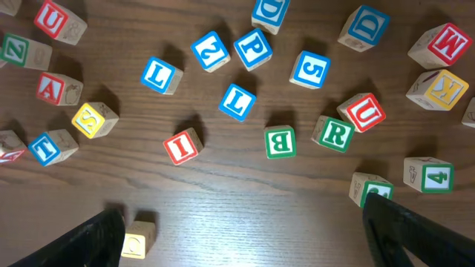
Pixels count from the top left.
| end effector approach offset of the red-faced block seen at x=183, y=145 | 15.8 cm |
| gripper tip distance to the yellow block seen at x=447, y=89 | 25.8 cm |
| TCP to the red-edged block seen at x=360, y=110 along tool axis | 15.6 cm |
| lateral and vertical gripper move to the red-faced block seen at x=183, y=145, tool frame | Left: 5.6 cm, down: 5.0 cm |
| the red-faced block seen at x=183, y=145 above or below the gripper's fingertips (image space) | Above |
